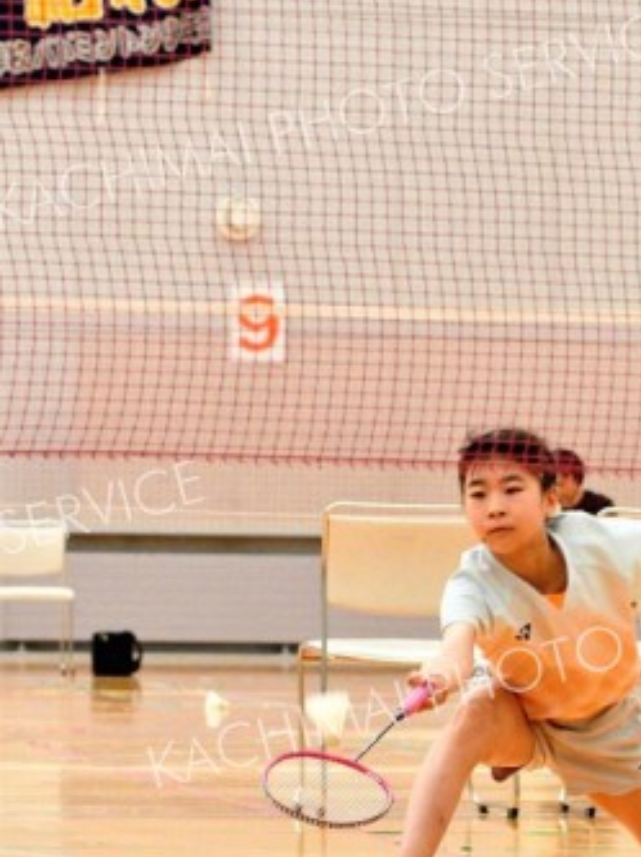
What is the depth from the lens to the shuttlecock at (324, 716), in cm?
904.8
